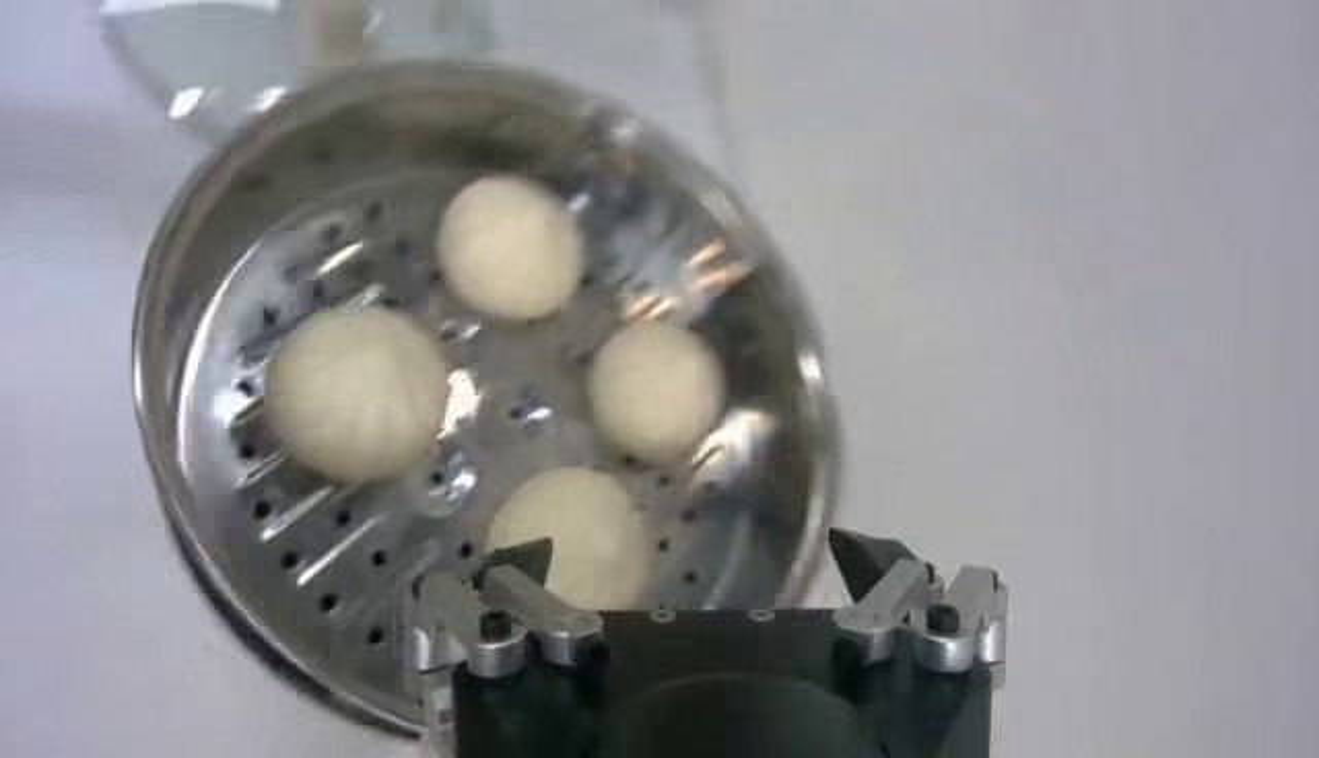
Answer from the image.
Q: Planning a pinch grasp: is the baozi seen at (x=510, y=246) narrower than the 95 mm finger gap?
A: yes
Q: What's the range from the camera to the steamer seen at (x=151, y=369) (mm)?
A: 213 mm
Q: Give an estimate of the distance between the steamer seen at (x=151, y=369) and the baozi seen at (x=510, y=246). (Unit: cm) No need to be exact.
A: 16 cm
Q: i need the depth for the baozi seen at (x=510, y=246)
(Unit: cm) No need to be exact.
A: 33 cm
